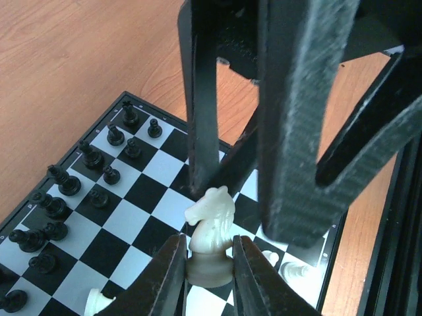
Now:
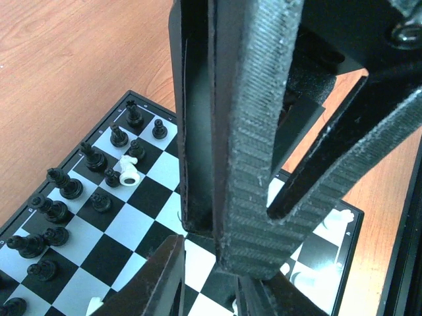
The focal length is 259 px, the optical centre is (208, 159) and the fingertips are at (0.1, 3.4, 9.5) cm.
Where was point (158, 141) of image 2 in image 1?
[153, 140]
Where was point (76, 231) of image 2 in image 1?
[74, 226]
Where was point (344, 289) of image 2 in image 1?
[329, 280]
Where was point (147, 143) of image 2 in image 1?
[142, 141]
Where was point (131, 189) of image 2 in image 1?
[127, 186]
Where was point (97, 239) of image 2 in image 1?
[95, 234]
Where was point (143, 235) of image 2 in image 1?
[139, 229]
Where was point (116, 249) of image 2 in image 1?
[114, 243]
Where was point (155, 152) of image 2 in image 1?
[151, 150]
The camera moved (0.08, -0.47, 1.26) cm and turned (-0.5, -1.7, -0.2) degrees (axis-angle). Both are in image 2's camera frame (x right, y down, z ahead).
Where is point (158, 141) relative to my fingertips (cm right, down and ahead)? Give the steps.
Match in image 1: (153, 140)
Lens distortion: small
Without the rotation = (153, 140) rotated by (0.5, 1.7, 0.2) degrees = (161, 138)
Parallax in x = 161 − 158 = 3 px, too small to triangulate
Estimated depth ≈ 26.7 cm
Right of the camera = (x − centre x) × depth ÷ focal length = (158 − 208) × 26.7 ÷ 259 = -5.2 cm
Down from the camera = (y − centre y) × depth ÷ focal length = (141 − 159) × 26.7 ÷ 259 = -1.9 cm
Offset = (right, down, depth) − fingertips = (-5.2, -1.9, 26.7) − (0.1, 3.4, 9.5) = (-5.3, -5.3, 17.2) cm
Would the fingertips close on that exact spot? no
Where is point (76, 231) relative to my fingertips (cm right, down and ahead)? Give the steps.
Match in image 1: (74, 226)
Lens distortion: small
Without the rotation = (74, 226) rotated by (0.5, 1.7, 0.2) degrees = (84, 222)
Parallax in y = 222 − 231 = -9 px, too small to triangulate
Estimated depth ≈ 22.2 cm
Right of the camera ≈ -11.5 cm
Down from the camera ≈ 6.3 cm
Offset = (right, down, depth) − fingertips = (-11.5, 6.3, 22.2) − (0.1, 3.4, 9.5) = (-11.6, 2.9, 12.7) cm
Would the fingertips close on that exact spot? no
